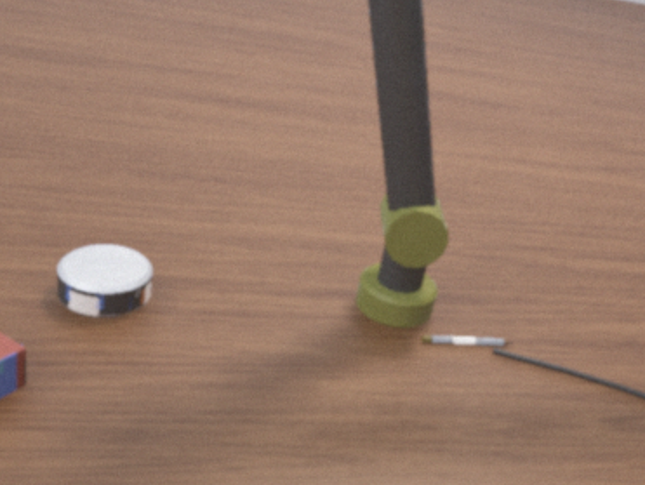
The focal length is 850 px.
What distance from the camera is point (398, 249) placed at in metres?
0.863

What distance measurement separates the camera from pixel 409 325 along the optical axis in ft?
2.960

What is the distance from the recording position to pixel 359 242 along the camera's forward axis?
1.059 meters

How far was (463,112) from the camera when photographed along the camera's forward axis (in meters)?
1.568

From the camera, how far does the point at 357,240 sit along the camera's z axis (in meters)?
1.062

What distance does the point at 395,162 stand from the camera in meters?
0.832

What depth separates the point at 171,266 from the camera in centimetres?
94.6

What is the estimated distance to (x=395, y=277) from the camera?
89.4 centimetres

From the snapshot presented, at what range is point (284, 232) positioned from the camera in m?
1.052
